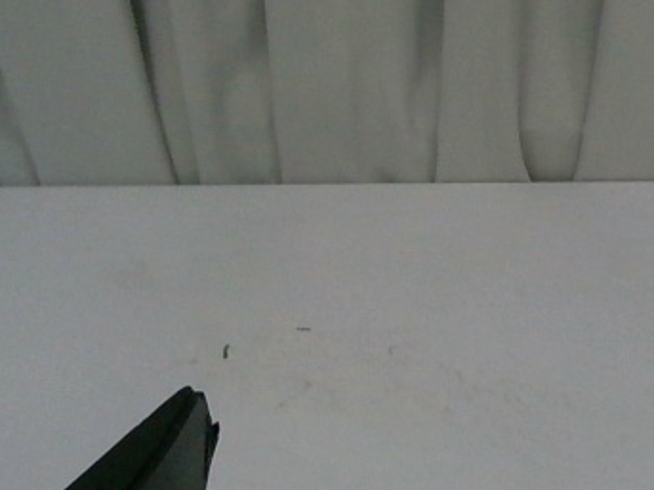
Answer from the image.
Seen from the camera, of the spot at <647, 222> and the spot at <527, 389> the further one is the spot at <647, 222>.
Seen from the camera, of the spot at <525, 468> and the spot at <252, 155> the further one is the spot at <252, 155>.
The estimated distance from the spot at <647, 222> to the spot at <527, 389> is 9 in.
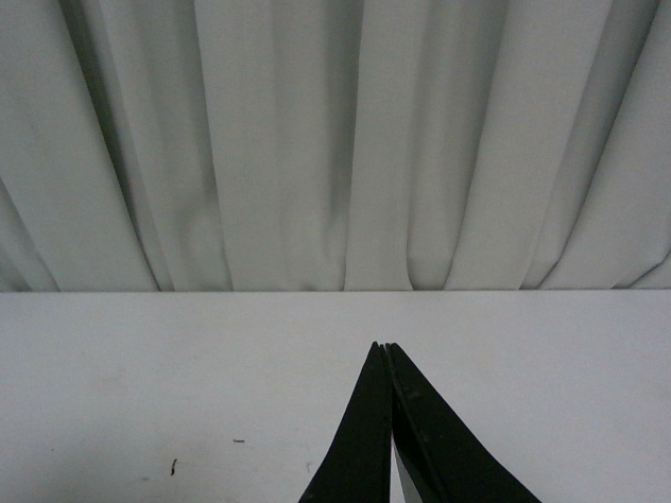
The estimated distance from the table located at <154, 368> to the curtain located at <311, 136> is 11 in.
